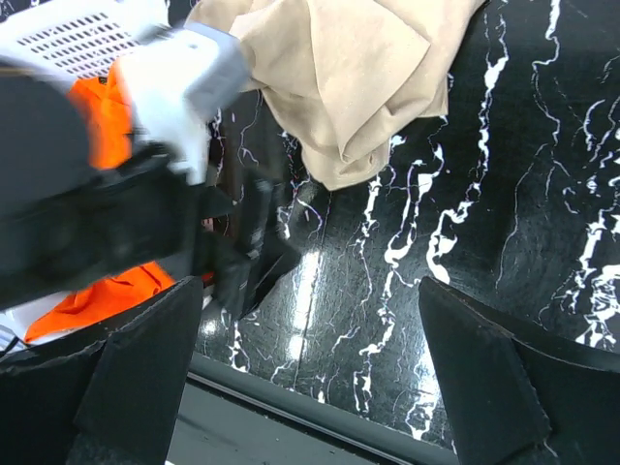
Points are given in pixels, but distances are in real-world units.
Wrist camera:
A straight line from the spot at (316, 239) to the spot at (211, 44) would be 24 centimetres long.
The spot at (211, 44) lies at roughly 18 centimetres from the camera.
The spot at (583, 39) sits 30 centimetres from the camera.
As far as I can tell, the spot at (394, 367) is 38 centimetres from the camera.
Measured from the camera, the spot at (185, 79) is 18 centimetres away.
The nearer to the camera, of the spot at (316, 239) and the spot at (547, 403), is the spot at (547, 403).
